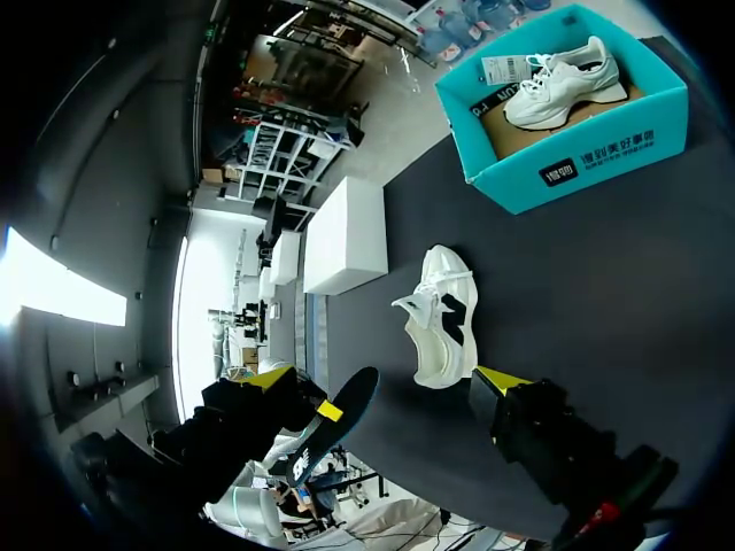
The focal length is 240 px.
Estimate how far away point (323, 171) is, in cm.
387.5
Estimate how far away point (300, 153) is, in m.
3.542
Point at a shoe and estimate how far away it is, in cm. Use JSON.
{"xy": [442, 316], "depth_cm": 42.0}
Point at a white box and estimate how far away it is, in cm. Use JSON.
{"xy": [346, 235], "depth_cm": 64.2}
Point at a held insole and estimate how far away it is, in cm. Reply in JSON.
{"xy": [331, 439], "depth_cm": 30.8}
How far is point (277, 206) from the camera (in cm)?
332.9
